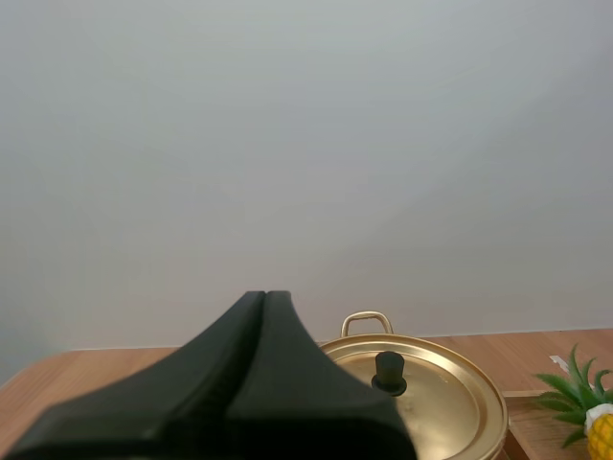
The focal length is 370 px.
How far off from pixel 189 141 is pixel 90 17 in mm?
165

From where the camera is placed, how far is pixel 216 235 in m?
0.475

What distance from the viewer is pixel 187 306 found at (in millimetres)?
498

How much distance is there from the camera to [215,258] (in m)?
0.483

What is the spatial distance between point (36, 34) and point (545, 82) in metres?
0.585

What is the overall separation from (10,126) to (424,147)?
49.3 cm

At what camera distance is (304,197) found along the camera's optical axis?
46.6 cm

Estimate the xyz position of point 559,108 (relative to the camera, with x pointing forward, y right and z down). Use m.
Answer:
(0.447, 0.299, -0.146)

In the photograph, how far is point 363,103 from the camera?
1.451ft

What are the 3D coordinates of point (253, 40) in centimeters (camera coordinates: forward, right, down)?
(42.1, -6.8, -21.4)

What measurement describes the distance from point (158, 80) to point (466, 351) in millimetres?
503

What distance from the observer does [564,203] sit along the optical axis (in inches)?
18.52

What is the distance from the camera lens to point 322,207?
1.540ft

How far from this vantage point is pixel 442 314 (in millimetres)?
499

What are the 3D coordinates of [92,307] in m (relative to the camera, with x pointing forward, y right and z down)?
(0.496, -0.297, 0.105)

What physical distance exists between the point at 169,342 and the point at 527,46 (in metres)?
0.587

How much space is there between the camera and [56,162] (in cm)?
44.7

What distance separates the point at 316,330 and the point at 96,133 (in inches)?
14.50
